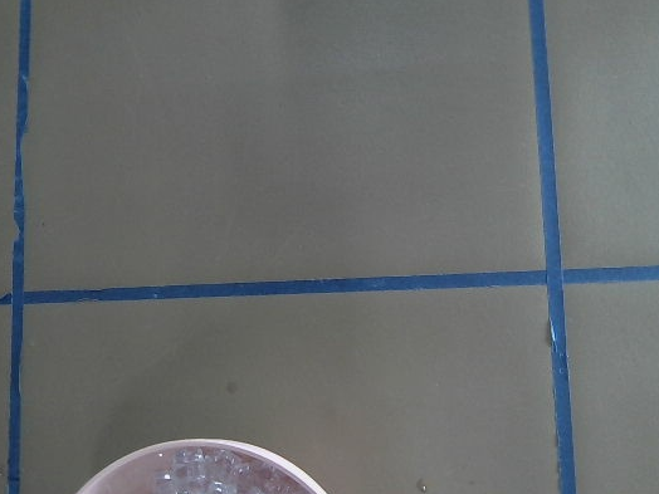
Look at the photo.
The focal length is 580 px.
Operator: More than 40 inches between the camera and pixel 571,269? Yes or no?
Robot: no
Operator: More than 30 inches between the camera and pixel 298,454? Yes or no?
Robot: no
Operator: More than 40 inches between the camera and pixel 18,182? Yes or no?
Robot: no
Operator: More than 25 inches between the camera and pixel 522,316? Yes or no?
Robot: no
Operator: More than 10 inches between the camera and pixel 547,161? Yes or no?
Robot: yes
Operator: More than 24 inches between the camera and pixel 520,240? Yes or no?
Robot: no
Operator: I'm wondering how far pixel 520,240 is from pixel 600,265. [inches] Use a full sentence.
Robot: As the crow flies, pixel 600,265 to pixel 520,240 is 2.2 inches.
